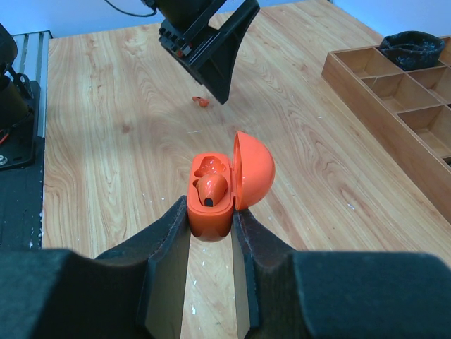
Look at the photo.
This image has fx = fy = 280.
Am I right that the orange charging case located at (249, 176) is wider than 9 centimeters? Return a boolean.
false
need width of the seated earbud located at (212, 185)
1.4 centimeters
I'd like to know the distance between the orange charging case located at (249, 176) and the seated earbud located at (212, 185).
1.8 centimeters
